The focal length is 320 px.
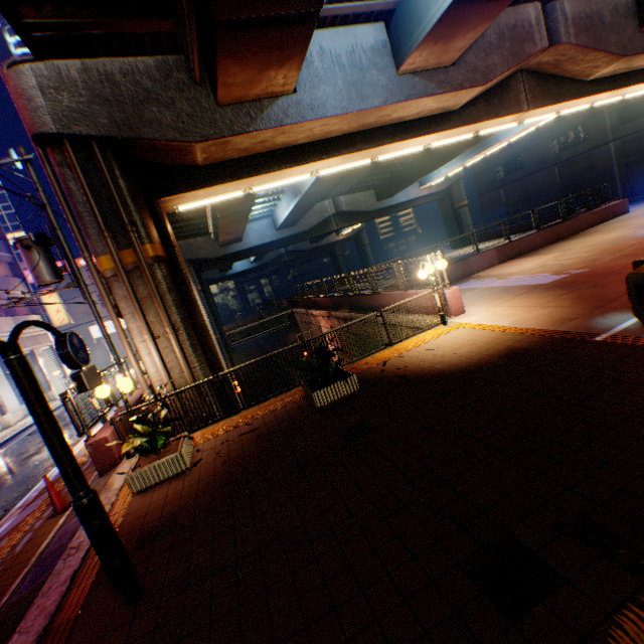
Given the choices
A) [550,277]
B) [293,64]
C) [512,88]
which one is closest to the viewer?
[293,64]

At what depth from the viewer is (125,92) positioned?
7543 millimetres

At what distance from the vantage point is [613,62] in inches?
497

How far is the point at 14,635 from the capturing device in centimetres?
373

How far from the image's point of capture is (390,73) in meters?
9.52

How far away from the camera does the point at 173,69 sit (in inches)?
308

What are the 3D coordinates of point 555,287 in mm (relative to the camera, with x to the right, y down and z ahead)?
(7447, -1105, 10250)

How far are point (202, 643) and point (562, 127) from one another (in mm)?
47604

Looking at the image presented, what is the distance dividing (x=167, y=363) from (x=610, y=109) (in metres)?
44.0

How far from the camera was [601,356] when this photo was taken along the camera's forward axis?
18.0ft

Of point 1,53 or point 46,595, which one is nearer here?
point 46,595

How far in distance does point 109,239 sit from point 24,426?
58.9 ft

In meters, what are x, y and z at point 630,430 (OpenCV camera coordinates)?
(3.61, 1.27, 3.77)

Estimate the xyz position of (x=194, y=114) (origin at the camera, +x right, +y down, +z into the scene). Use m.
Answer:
(-3.17, -5.17, 8.01)

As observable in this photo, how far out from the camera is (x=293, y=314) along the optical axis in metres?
34.3

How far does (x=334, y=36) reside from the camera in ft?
29.4

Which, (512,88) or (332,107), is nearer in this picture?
(332,107)

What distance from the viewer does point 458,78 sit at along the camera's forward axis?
33.6 ft

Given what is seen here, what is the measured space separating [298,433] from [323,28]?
1073 cm

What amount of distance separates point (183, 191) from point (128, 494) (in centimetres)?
776

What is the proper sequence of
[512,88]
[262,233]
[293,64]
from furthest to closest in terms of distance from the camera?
[262,233] > [512,88] > [293,64]

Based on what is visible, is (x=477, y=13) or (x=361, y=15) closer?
(x=477, y=13)

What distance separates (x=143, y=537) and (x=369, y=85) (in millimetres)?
11784
